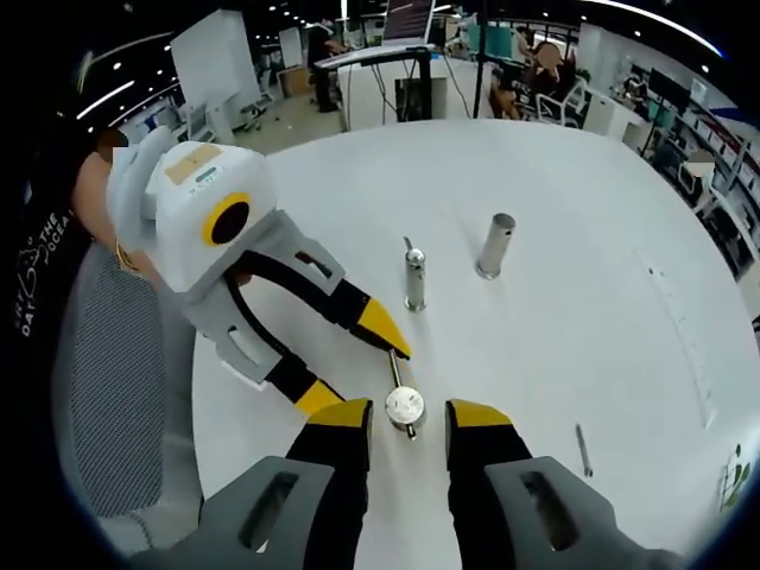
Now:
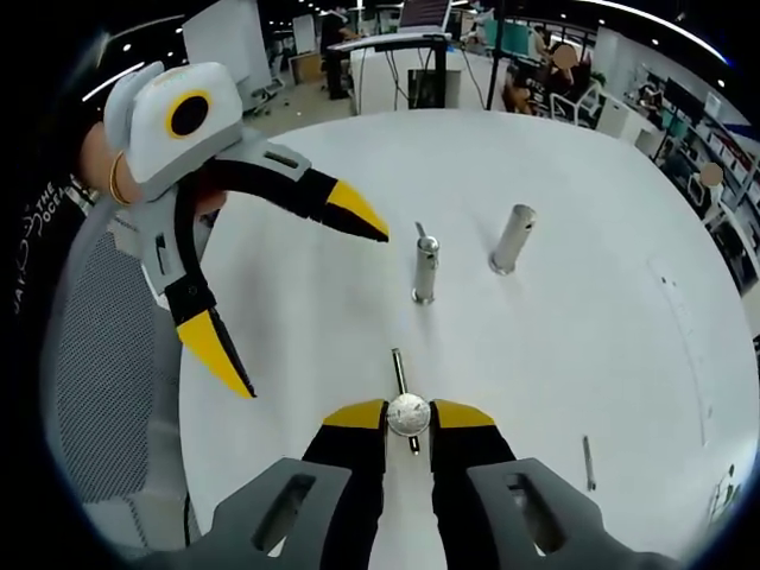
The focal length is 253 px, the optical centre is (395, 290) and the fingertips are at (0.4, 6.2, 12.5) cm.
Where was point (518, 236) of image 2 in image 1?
[499, 243]
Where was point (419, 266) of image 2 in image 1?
[408, 277]
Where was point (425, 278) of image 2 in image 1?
[415, 287]
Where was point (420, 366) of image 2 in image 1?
[416, 365]
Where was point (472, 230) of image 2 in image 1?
[458, 237]
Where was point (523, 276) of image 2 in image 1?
[508, 278]
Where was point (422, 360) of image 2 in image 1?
[417, 360]
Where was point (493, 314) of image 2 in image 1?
[481, 315]
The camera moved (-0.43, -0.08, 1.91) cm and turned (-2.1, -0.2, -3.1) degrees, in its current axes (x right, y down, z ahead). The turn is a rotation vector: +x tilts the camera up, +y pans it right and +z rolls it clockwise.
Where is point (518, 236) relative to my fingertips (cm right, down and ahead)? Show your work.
In image 1: (499, 243)
Lens distortion: too large to triangulate
Estimated depth ≈ 17.2 cm
Right of the camera ≈ 9.3 cm
Down from the camera ≈ -4.1 cm
From the fingertips = (right, down, depth) - fingertips = (9.3, -4.1, 17.2) - (0.4, 6.2, 12.5) = (8.9, -10.3, 4.7) cm
Between the fingers? no
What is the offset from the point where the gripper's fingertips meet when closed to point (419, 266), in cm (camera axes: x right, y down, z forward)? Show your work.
In image 1: (408, 277)
Lens distortion: small
Without the rotation = (408, 277) rotated by (2.1, 0.2, 3.1) degrees = (410, 268)
Shift in x = 410 - 419 = -9 px, too small to triangulate
Estimated depth ≈ 16.2 cm
Right of the camera = (x - centre x) × depth / focal length = (419 - 395) × 16.2 / 253 = 1.5 cm
Down from the camera = (y - centre y) × depth / focal length = (266 - 290) × 16.2 / 253 = -1.5 cm
From the fingertips = (right, down, depth) - fingertips = (1.5, -1.5, 16.2) - (0.4, 6.2, 12.5) = (1.1, -7.7, 3.7) cm
Between the fingers? no
